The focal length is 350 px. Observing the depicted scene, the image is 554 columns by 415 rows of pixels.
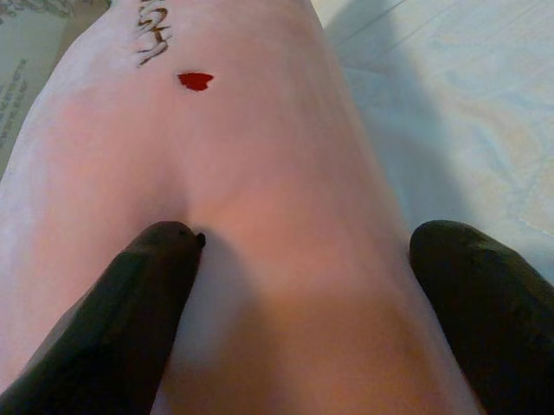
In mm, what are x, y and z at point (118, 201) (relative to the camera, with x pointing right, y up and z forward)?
(-47, 1, 103)

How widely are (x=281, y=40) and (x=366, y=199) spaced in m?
0.066

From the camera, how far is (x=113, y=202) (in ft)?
0.339

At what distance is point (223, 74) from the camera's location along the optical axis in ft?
0.368

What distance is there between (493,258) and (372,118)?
0.522 ft

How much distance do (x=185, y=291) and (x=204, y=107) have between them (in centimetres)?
5.5

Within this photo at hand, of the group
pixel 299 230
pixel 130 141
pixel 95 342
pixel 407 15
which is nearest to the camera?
pixel 95 342

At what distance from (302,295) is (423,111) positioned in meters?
0.151

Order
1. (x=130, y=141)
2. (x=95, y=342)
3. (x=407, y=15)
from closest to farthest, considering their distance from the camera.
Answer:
(x=95, y=342) < (x=130, y=141) < (x=407, y=15)

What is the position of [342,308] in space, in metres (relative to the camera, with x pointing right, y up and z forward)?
(0.014, -0.023, 0.079)

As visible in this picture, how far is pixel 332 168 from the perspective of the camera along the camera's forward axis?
10.3cm

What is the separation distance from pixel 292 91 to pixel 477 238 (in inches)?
2.73

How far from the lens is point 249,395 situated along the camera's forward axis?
0.244ft

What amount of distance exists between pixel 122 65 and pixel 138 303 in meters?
0.100

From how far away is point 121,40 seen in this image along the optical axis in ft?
0.456

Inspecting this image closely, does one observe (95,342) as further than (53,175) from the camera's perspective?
No

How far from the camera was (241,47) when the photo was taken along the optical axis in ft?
0.388

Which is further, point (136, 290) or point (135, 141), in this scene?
point (135, 141)

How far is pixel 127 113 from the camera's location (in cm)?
11.5

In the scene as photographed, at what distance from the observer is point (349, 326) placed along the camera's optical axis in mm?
77

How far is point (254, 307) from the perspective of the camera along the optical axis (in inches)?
3.28

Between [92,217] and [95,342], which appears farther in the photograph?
[92,217]

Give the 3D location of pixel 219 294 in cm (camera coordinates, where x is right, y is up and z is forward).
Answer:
(-1.5, -2.2, 8.8)
